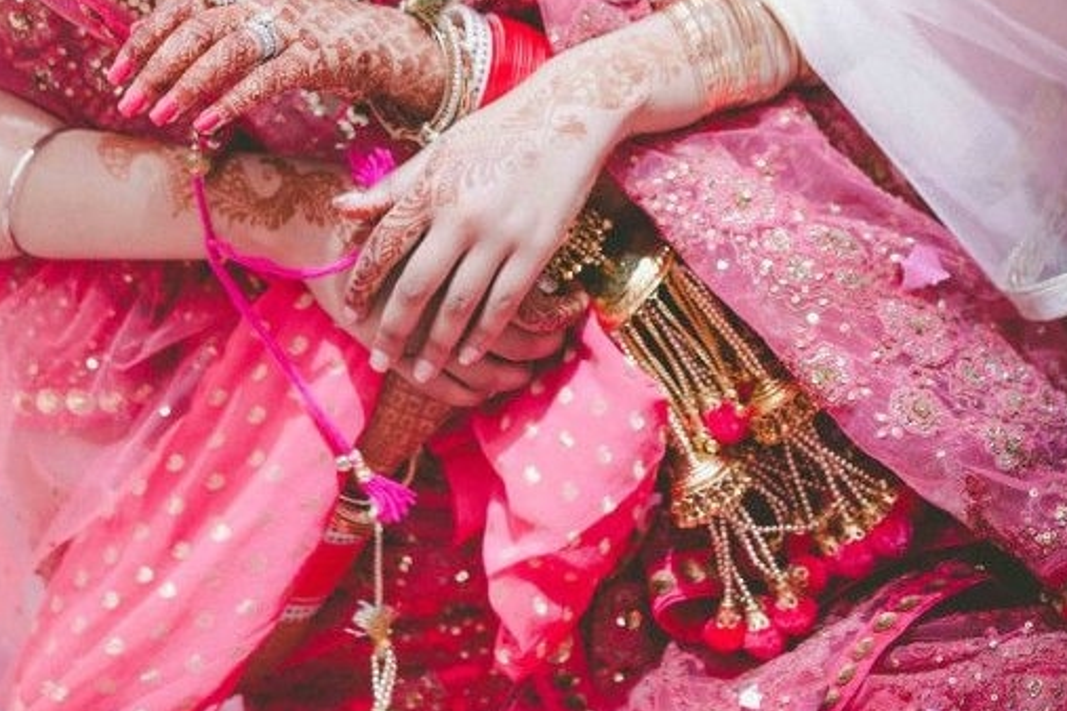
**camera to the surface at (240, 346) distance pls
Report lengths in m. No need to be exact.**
I'd say 1.31 m.

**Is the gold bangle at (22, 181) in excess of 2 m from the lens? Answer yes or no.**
No.

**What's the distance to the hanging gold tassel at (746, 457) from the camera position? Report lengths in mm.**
1282 mm or so.

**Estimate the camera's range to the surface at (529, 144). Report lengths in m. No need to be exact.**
I'd say 1.24 m.

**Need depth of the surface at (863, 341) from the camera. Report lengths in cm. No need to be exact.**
Its depth is about 124 cm.

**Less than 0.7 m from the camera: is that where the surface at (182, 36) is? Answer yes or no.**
No.

